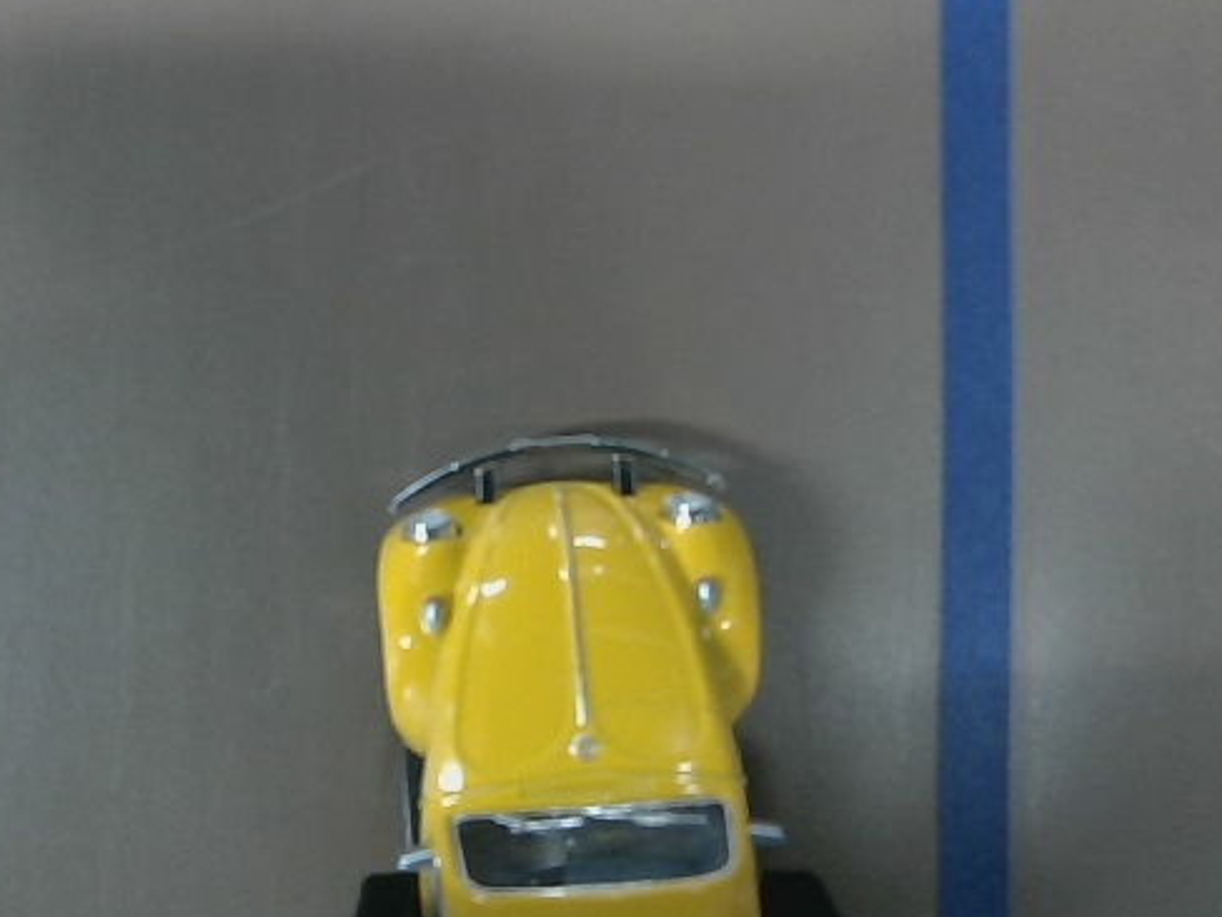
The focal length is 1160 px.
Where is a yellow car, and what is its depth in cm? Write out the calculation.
Position in the image: (567, 610)
Edges: (417, 793), (742, 779)
Apparent size = √((742 - 417)² + (793 - 779)²) = 325 px
True size ≈ 3.7 cm
Distance from the camera = focal length · true size / apparent size = 1160 · 3.7 / 325 = 13.2 cm
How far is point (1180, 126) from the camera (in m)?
0.17
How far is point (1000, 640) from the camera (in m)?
0.17
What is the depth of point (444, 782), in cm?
13.1
